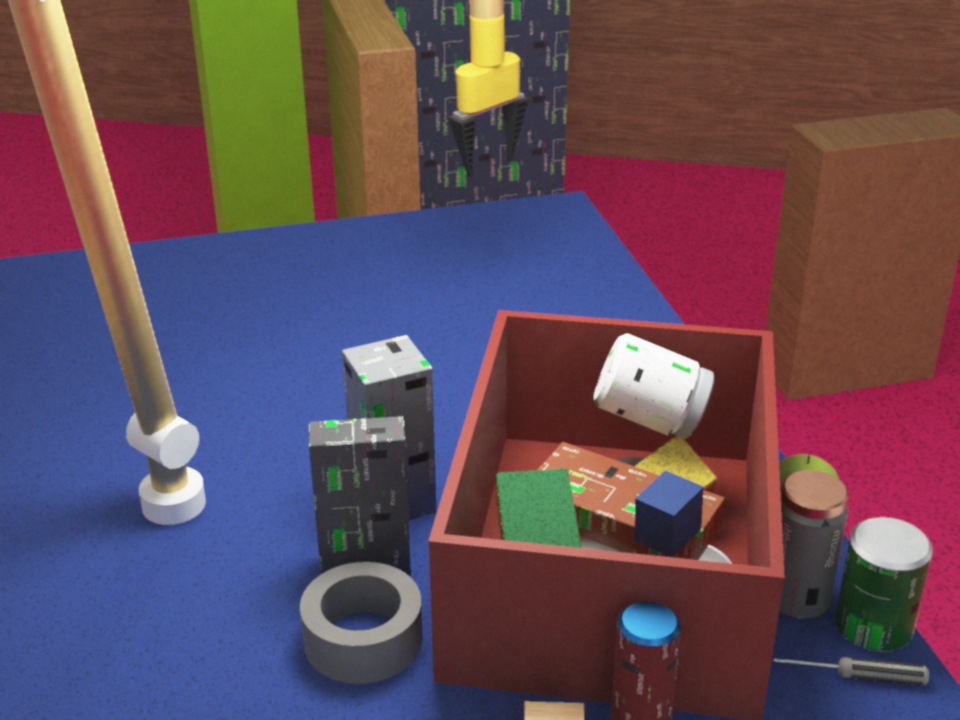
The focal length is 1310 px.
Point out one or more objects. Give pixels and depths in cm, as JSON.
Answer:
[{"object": "jar", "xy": [811, 541], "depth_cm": 122.3}, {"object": "box", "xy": [360, 492], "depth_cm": 127.4}]

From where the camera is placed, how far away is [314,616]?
1.22 m

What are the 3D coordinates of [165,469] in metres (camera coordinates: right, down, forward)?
(-0.333, 0.116, 1.382)

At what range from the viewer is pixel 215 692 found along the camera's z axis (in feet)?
3.95

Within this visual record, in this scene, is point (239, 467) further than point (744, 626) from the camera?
Yes

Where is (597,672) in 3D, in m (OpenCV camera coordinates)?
(0.105, 0.281, 1.173)

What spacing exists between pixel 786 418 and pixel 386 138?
113.5cm

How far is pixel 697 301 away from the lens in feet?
11.25

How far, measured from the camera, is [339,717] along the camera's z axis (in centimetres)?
117.8

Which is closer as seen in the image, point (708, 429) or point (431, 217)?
point (708, 429)

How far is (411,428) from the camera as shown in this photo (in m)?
1.35

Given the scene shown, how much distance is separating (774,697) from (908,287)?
1.94m

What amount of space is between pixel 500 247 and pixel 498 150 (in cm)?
144.1

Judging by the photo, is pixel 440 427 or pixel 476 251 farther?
pixel 476 251

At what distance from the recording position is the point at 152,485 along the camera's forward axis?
55.31 inches

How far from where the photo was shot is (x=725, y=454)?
4.909 feet

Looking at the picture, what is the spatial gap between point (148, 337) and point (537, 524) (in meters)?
0.43

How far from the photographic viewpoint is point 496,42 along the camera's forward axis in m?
1.56
